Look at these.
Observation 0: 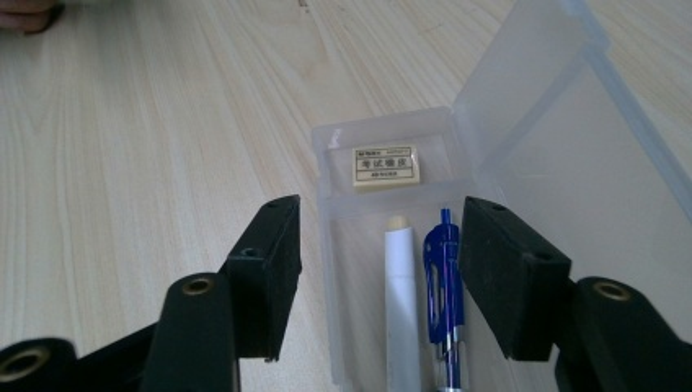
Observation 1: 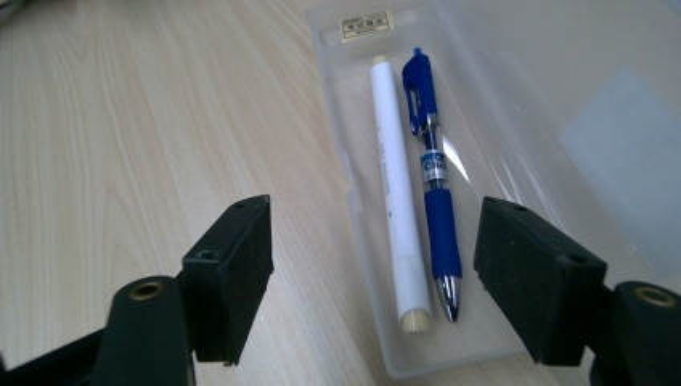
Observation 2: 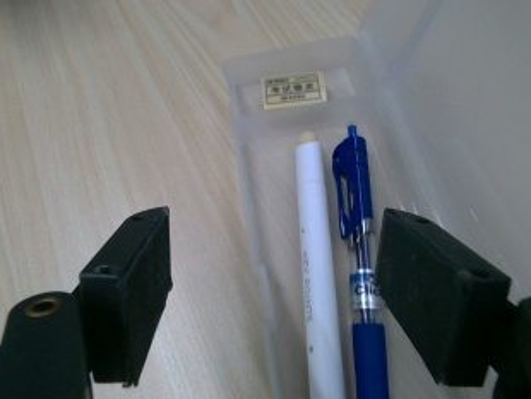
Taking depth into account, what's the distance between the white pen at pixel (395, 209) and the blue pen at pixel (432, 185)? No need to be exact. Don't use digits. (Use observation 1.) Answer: Two centimetres
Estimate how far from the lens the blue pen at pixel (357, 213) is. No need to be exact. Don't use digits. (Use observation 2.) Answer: Sixteen centimetres
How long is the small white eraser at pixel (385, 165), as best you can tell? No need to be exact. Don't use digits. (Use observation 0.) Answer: Three centimetres
